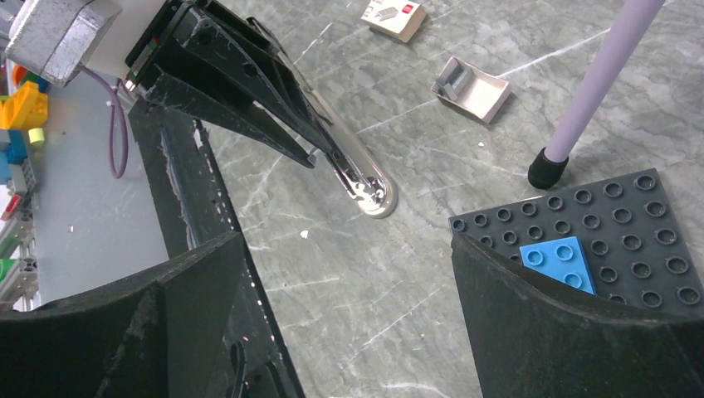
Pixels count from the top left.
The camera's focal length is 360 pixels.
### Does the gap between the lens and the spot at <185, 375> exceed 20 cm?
No

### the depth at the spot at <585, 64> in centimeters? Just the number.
24.5

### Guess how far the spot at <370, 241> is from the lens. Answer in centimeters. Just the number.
31.2

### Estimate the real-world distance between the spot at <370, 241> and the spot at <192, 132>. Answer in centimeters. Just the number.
31.4

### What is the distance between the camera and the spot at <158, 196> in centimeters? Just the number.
49.2

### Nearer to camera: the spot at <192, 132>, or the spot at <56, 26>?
spot at <56, 26>

